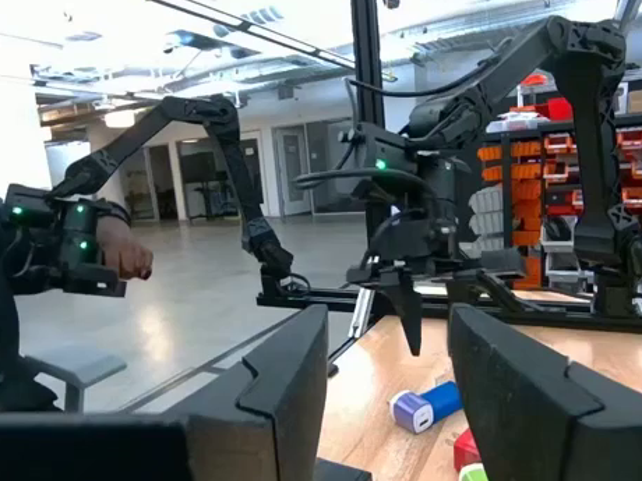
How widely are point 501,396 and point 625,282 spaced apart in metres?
0.675

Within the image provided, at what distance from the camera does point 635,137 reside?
6.179 feet

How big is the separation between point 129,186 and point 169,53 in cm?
173.1

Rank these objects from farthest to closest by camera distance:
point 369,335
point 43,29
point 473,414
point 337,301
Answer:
point 43,29 → point 337,301 → point 369,335 → point 473,414

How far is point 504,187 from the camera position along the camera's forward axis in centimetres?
262.7

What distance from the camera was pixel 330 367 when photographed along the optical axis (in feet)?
1.971

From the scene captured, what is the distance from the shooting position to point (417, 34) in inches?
200.16

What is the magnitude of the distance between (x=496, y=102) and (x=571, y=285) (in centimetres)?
194.9

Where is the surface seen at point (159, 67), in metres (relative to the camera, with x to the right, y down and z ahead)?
(-1.966, -2.118, 5.610)

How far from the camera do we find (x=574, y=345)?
598mm

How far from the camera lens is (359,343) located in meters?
0.686

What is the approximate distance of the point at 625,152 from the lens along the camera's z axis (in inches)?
76.54

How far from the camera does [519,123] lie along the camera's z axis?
2.568 m

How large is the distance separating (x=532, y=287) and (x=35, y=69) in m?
5.935

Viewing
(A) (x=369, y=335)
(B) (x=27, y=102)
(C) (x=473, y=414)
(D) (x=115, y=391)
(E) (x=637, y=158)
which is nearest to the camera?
(C) (x=473, y=414)

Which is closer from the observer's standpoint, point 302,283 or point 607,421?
point 607,421

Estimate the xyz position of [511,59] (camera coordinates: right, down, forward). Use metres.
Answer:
(0.216, -0.205, 0.497)

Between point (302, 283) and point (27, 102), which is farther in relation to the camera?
point (27, 102)

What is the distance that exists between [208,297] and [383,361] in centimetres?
382.9

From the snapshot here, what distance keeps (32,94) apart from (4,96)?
0.949ft

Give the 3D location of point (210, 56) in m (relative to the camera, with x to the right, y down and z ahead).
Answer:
(-1.353, -2.259, 5.593)

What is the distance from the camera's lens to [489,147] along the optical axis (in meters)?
2.694

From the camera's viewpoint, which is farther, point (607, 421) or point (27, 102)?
point (27, 102)
